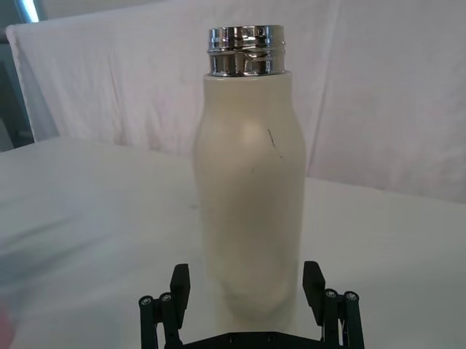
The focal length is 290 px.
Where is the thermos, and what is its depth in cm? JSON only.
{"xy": [249, 189], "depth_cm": 15.0}
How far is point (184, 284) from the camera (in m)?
0.153
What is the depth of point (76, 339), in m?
0.234
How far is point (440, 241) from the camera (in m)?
0.327
